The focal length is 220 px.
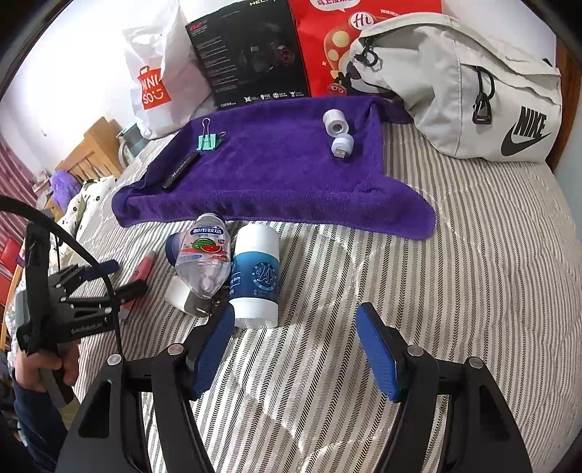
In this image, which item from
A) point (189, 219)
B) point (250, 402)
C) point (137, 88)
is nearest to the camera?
point (250, 402)

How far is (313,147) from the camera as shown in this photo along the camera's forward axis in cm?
25.6

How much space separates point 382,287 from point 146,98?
54.4cm

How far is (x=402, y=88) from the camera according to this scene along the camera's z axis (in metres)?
0.186

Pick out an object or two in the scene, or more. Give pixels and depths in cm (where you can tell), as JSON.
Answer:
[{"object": "grey backpack", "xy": [473, 91]}, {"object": "blue-and-white stick container", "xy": [256, 276], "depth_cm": 15.0}]

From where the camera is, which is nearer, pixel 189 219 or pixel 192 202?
pixel 192 202

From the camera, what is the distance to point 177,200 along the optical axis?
0.702ft

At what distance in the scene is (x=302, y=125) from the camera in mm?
291

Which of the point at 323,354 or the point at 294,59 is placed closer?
the point at 323,354

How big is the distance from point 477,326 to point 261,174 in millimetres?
263

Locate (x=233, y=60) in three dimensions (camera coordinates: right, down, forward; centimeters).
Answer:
(-11.6, -35.2, 29.8)

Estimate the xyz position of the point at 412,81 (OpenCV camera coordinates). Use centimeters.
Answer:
(13.3, -19.0, 17.7)

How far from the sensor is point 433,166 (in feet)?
0.696

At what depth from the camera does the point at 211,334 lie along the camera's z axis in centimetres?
8.3

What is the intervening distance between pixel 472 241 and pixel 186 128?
45.6 cm

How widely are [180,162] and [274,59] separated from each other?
9.64 inches

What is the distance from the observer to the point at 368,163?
20.1 cm

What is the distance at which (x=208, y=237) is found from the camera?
16.6 centimetres
